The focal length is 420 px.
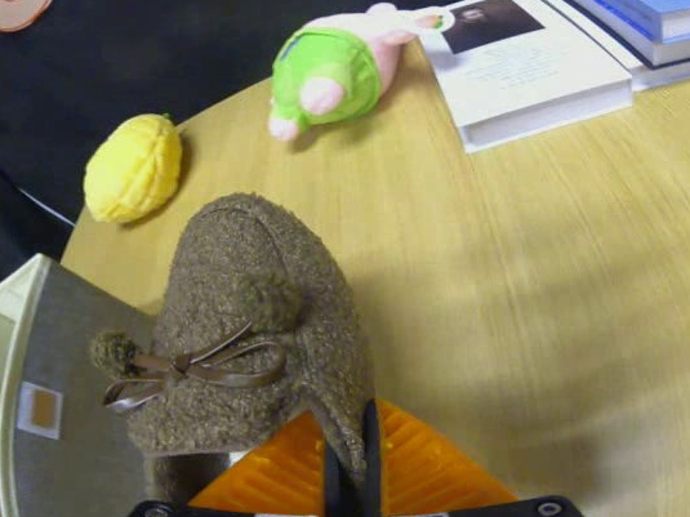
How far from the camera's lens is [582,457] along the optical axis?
0.19m

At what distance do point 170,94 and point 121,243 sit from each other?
0.38 metres

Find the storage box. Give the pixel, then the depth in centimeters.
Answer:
[34, 406], 19.9 centimeters

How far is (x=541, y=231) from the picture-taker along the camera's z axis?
277 mm

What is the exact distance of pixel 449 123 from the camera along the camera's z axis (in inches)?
14.94

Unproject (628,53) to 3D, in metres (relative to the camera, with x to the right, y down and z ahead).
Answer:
(0.257, -0.207, 0.274)

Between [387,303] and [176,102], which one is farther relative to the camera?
[176,102]

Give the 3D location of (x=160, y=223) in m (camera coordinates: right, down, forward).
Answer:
(-0.247, -0.050, 0.527)

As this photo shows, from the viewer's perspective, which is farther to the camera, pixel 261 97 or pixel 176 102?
pixel 176 102

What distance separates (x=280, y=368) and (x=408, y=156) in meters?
0.31

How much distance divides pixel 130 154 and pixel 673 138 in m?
0.60

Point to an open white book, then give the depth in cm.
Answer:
(530, 65), 32.0 cm

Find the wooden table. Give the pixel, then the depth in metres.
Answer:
[614,264], 0.238 metres

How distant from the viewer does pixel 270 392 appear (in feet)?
0.40

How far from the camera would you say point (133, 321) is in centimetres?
31.7

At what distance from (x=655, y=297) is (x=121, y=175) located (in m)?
0.57

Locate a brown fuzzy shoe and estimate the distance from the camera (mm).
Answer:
(263,316), 131 mm

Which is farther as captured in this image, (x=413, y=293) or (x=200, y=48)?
(x=200, y=48)

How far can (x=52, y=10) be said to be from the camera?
50.9 centimetres

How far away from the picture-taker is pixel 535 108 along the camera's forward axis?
300mm

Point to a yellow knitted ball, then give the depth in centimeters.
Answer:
(134, 168), 48.8 centimeters

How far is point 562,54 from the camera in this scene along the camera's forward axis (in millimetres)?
309
